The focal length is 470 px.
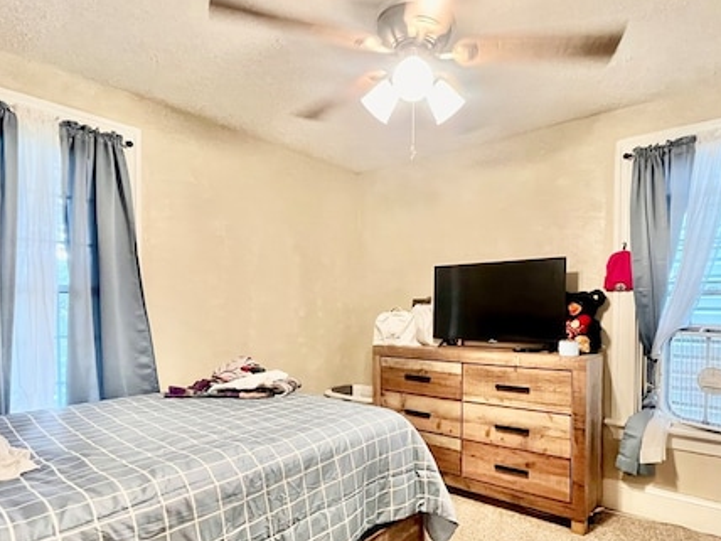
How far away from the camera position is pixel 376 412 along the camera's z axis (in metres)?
2.15

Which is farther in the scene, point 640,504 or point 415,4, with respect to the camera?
point 640,504

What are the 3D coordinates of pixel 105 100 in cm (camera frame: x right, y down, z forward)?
(-145, -95, 294)

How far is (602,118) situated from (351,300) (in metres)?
2.42

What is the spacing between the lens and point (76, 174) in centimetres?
273

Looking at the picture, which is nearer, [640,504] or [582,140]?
[640,504]

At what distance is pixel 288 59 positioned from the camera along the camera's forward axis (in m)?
2.53

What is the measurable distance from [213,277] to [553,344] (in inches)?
90.9

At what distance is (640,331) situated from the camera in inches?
106

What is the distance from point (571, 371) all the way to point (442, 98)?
5.27ft

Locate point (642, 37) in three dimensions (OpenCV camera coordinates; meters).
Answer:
(1.31, -1.06, 2.22)

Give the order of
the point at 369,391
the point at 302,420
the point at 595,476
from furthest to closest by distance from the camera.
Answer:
the point at 369,391 → the point at 595,476 → the point at 302,420

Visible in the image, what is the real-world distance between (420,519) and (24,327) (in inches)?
87.6

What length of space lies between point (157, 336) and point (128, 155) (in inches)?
43.0

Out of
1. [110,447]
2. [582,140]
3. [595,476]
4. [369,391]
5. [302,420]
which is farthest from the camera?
[369,391]

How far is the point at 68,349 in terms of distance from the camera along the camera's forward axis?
262 cm

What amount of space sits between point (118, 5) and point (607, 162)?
8.95 ft

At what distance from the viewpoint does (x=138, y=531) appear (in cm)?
125

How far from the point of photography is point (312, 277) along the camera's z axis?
157 inches

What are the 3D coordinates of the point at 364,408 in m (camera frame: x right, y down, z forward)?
(0.03, 0.66, 2.18)

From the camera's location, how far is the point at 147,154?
307 centimetres

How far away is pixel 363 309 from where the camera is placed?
430 centimetres
